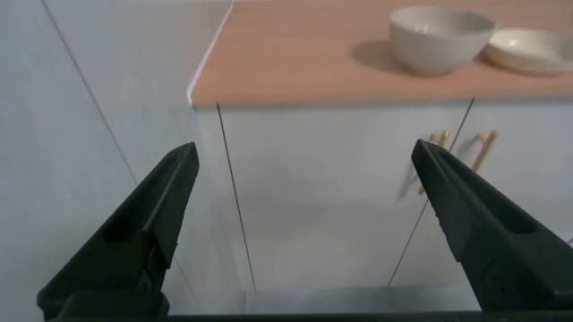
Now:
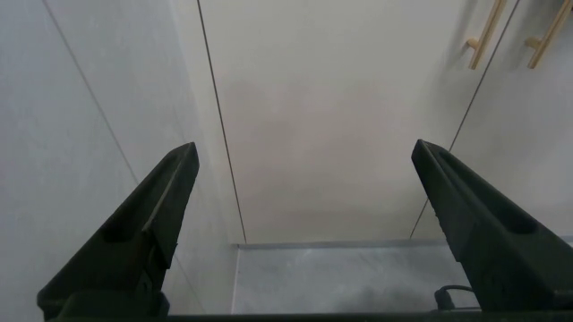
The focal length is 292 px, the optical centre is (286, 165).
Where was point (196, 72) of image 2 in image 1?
[223, 186]
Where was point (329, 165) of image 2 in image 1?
[323, 240]
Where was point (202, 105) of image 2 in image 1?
[226, 204]
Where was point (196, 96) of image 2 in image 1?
[222, 199]
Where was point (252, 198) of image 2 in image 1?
[262, 260]
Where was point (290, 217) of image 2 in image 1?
[292, 272]
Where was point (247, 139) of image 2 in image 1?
[259, 225]
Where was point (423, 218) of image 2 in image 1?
[400, 274]
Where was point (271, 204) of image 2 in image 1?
[277, 264]
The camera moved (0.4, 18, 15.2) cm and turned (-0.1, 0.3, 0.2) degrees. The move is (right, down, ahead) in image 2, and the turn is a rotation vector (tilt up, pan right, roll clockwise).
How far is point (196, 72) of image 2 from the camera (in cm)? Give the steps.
In image 1: (223, 186)
Lens distortion: small
Without the rotation = (223, 186) rotated by (0.1, -0.3, -0.2) degrees = (221, 186)
Parallax in y = 186 - 72 = 114 px
Pixels from centre = 186 - 165 = 21 px
Depth = (focal length * move down - pixels from centre * move ahead) / parallax = (292 * 18 - 21 * 15.2) / 114 = (5256 - 319.2) / 114 = 4936.8 / 114 = 43.3 cm
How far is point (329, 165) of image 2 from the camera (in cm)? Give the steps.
In image 1: (323, 240)
Lens distortion: small
Without the rotation = (323, 240) rotated by (0.1, -0.3, -0.2) degrees = (322, 239)
Parallax in y = 239 - 165 = 74 px
Pixels from centre = 239 - 165 = 74 px
Depth = (focal length * move down - pixels from centre * move ahead) / parallax = (292 * 18 - 74 * 15.2) / 74 = (5256 - 1124.8) / 74 = 4131.2 / 74 = 55.8 cm
